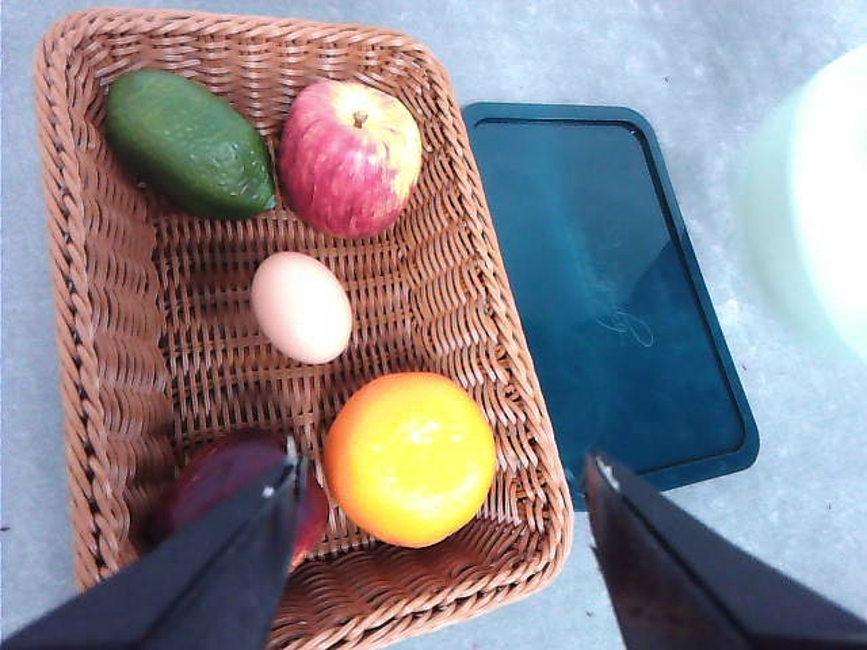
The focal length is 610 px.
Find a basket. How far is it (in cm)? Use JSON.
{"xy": [84, 339], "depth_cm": 23.7}
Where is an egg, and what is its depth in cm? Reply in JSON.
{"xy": [301, 308], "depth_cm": 28.5}
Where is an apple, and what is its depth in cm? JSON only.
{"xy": [351, 157], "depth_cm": 28.6}
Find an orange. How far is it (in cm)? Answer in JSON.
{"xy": [408, 458], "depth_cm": 26.1}
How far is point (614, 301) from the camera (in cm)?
41.3
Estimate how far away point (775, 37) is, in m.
0.580
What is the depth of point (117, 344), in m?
0.257
